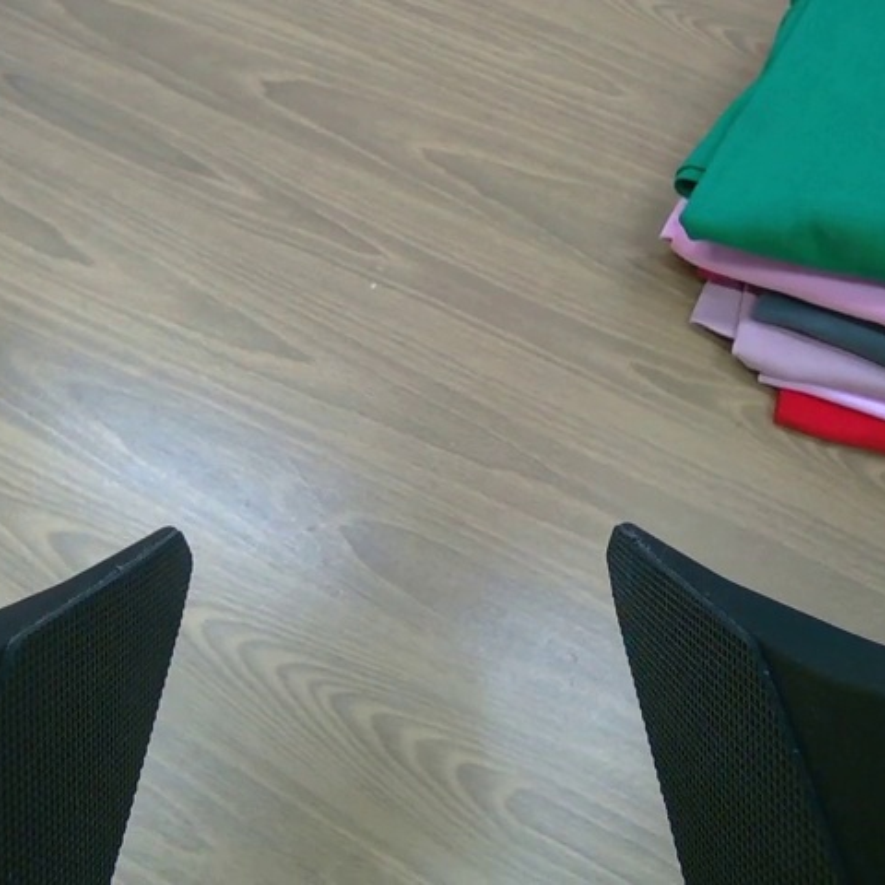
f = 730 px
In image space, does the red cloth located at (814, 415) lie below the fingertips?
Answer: No
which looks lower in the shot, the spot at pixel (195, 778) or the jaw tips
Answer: The spot at pixel (195, 778)
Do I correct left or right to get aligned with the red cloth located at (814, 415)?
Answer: Right
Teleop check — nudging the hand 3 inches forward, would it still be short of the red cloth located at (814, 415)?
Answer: Yes
